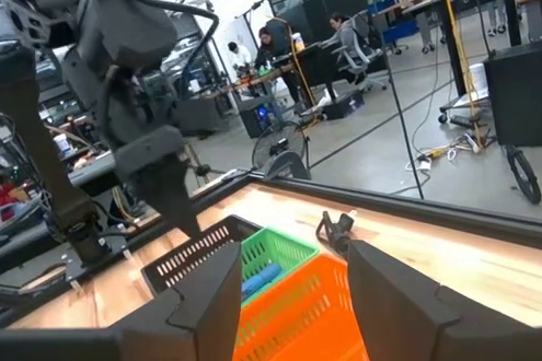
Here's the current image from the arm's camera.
- What is the forward (approach-axis) distance from the jaw tips to the orange bin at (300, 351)? Tell me briefly.
- Approx. 0.150 m.
- For alignment with the orange bin, is a left correction of the hand required?
- nope
